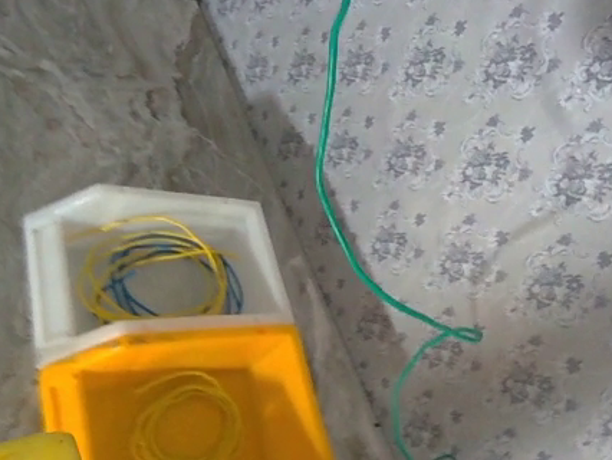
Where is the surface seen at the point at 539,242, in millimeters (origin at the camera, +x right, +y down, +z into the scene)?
(187, 10, 435)

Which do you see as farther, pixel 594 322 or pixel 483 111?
pixel 483 111

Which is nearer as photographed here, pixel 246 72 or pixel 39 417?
pixel 39 417

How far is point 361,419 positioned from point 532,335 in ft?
0.638

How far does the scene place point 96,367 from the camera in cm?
38.7

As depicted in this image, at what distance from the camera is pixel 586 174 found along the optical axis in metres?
0.404

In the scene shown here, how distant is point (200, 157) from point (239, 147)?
60 mm

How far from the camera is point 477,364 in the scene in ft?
1.588

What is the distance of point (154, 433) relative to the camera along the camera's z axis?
429 mm

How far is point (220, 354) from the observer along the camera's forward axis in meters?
0.445

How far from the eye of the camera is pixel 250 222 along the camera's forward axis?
50.7 centimetres

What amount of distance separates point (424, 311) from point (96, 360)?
0.290 m

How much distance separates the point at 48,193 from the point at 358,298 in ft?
1.013

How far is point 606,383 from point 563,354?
0.038 meters

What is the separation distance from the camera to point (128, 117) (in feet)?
1.958

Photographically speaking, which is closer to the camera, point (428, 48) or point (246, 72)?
point (428, 48)

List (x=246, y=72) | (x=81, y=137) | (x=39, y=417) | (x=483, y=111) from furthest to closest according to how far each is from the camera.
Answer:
(x=246, y=72)
(x=81, y=137)
(x=483, y=111)
(x=39, y=417)

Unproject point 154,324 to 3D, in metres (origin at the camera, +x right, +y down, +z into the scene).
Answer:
(-0.104, 0.065, 0.397)

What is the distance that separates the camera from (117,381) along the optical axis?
16.66 inches

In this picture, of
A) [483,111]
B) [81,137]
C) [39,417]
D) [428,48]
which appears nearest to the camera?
[39,417]

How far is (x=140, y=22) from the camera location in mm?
686

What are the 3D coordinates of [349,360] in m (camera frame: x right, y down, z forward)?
(0.047, 0.138, 0.592)

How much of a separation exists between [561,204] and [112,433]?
0.376m
